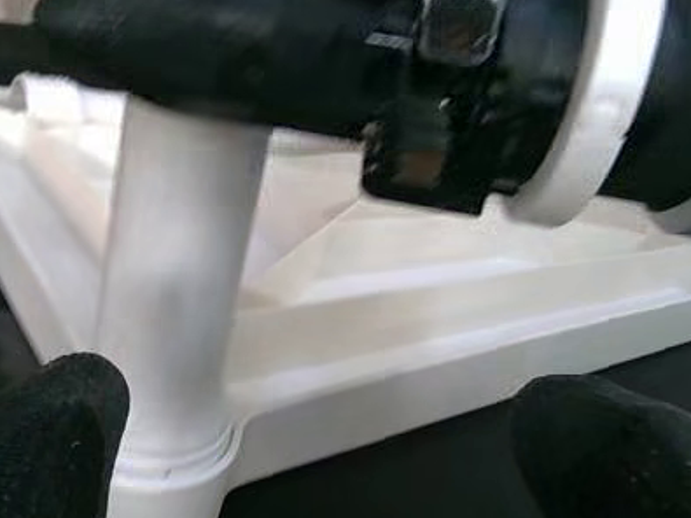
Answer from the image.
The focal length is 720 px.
1. How far away does the surface at column 410, row 389 sit from the point where this was shot, in inches? Return JSON.
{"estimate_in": 10.0}
2. Less than 1.4 inches from the camera: is that where the surface at column 618, row 475 is? Return JSON.
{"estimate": false}
3. Which has the lower depth value, the surface at column 649, row 347 or the surface at column 9, row 340? Return JSON.
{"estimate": "surface at column 9, row 340"}
4. What's the distance from my viewpoint to the surface at column 16, row 210, in inches? Return JSON.
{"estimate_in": 10.9}
5. How far off is the surface at column 649, row 347 from the surface at column 41, row 350, in inches? Return JSON.
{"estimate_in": 11.8}
